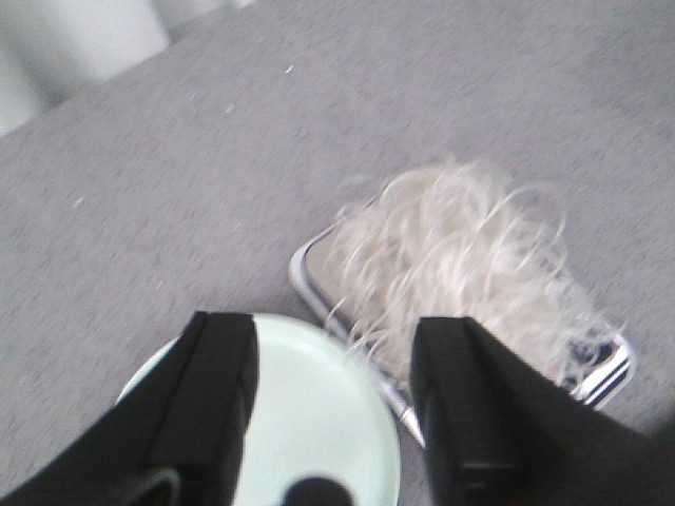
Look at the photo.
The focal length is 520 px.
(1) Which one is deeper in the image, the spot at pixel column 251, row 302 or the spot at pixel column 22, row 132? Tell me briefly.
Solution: The spot at pixel column 22, row 132, it's more distant.
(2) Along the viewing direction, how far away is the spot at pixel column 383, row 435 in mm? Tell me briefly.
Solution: The depth is 328 mm.
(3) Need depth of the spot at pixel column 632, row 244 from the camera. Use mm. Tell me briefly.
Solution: Roughly 401 mm from the viewpoint.
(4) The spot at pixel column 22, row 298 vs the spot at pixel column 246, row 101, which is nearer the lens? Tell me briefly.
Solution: Should be the spot at pixel column 22, row 298.
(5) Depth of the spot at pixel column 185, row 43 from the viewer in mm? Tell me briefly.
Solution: Its depth is about 503 mm.
